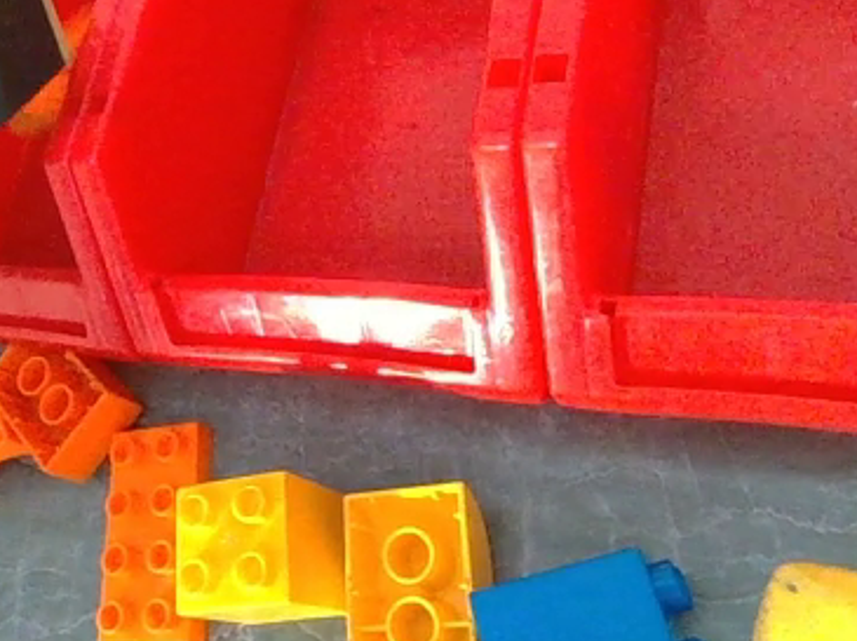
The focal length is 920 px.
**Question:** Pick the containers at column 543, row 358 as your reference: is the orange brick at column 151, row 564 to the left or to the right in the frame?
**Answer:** left

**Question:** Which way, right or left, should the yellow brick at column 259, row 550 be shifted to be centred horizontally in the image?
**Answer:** right

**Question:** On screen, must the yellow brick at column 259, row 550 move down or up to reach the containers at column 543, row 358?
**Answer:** up

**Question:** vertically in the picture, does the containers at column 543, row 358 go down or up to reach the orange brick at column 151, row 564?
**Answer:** down

